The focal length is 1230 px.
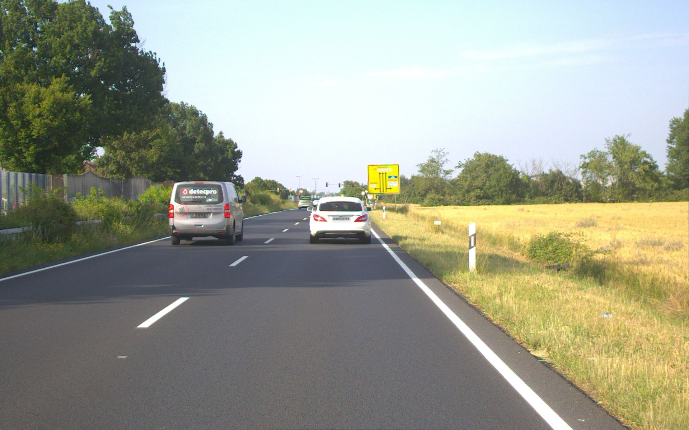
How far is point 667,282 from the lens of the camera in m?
25.2

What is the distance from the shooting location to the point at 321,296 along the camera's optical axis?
729 inches

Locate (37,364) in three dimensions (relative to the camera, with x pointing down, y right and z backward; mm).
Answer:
(1389, -2766, -11171)

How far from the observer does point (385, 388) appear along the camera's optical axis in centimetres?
991

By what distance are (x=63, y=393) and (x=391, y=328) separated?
538cm

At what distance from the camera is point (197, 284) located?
20.6 metres

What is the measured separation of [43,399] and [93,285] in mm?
11332

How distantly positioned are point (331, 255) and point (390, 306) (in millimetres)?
13813

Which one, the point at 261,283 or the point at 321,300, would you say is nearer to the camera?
the point at 321,300

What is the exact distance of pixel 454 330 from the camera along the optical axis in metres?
13.9

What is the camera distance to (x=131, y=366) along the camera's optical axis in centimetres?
1099

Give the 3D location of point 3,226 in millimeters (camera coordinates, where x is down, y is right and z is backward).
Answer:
(324, -7037, -25528)

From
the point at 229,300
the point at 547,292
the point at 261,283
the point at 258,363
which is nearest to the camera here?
the point at 258,363

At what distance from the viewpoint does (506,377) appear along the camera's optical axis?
10261 mm

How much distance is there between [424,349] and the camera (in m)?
12.3

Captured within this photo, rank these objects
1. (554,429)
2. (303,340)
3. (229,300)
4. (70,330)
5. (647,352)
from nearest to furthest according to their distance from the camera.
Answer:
(554,429), (647,352), (303,340), (70,330), (229,300)

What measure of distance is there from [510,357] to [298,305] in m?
5.72

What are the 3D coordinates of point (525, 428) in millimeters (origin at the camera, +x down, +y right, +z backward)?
(1430, 1213, -8117)

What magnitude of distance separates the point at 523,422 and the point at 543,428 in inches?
7.7

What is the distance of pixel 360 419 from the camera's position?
843 cm

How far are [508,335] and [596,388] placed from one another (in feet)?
12.2

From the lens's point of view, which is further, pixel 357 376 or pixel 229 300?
pixel 229 300
